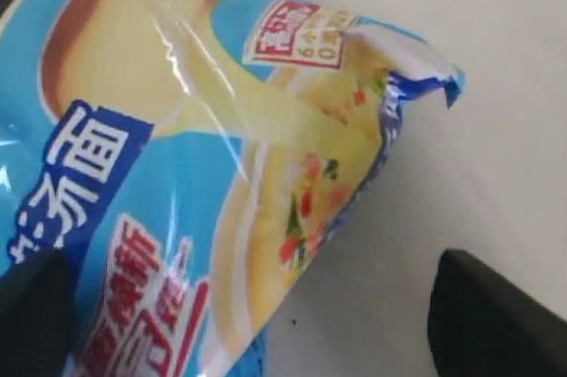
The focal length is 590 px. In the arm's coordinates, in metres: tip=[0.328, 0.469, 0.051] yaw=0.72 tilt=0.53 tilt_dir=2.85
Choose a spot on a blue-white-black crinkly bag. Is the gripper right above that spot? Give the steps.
Blue-white-black crinkly bag: pixel (174, 172)
Where the gripper would land: (252, 289)
Error right in the image ≈ -0.011 m
Error up in the image ≈ 0.023 m
Image right, in the arm's axes = (cos(yaw), sin(yaw)) = (cos(0.72), sin(0.72)) = (0.752, 0.659)
Image up, in the arm's axes = (-sin(yaw), cos(yaw)) = (-0.659, 0.752)
Move = error right × image right + error up × image up = -0.011 × (0.752, 0.659) + 0.023 × (-0.659, 0.752) = (-0.023, 0.010) m
Goal = tip + move = (0.328, 0.469) + (-0.023, 0.010) = (0.305, 0.479) m
Length of the move = √((-0.023)² + 0.010²) = 0.025 m
Lined up (within 0.02 m)? 0.025 ≥ 0.02, so no
